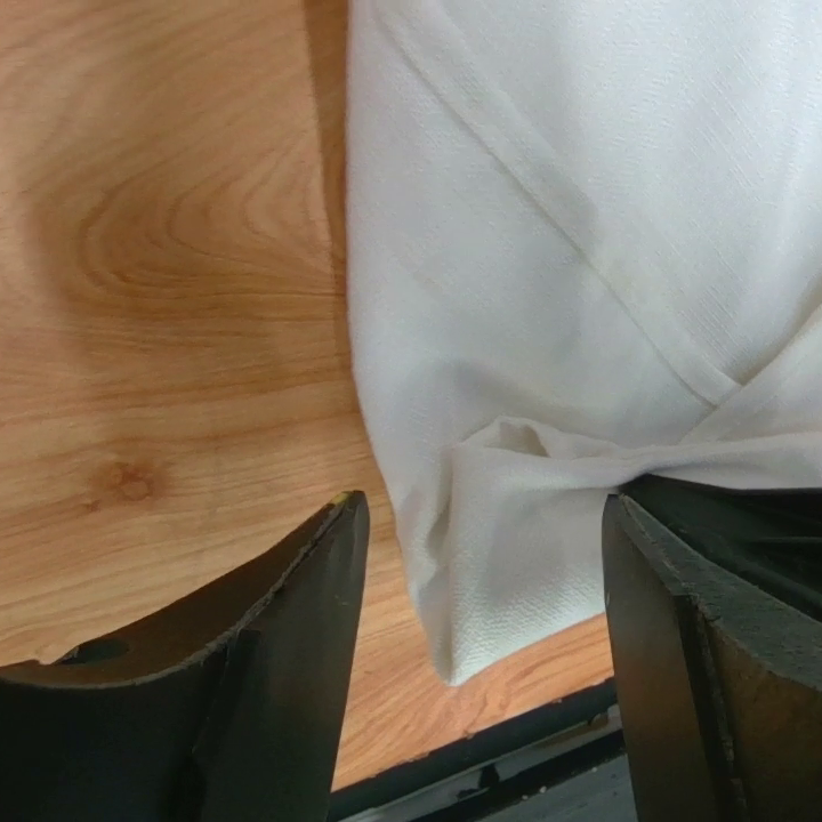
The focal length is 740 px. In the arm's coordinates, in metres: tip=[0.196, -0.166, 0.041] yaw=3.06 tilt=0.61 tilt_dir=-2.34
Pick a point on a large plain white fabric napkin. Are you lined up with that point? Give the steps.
Large plain white fabric napkin: at (714, 207)
Where the gripper would land if it went straight down: (429, 446)
Gap right in the image: about 0.079 m
Gap up in the image: about 0.052 m
Image right, in the arm's axes = (cos(yaw), sin(yaw)) = (cos(3.06), sin(3.06)) = (-0.997, 0.082)
Image up, in the arm's axes = (-sin(yaw), cos(yaw)) = (-0.082, -0.997)
Move = gap right * image right + gap up * image up = 0.079 * (-0.997, 0.082) + 0.052 * (-0.082, -0.997) = (-0.083, -0.045) m
Target = tip + move = (0.196, -0.166) + (-0.083, -0.045) = (0.113, -0.211) m
Distance to move = sqrt((-0.083)^2 + (-0.045)^2) = 0.094 m
Lined up (within 0.02 m)? 0.094 >= 0.02, so no
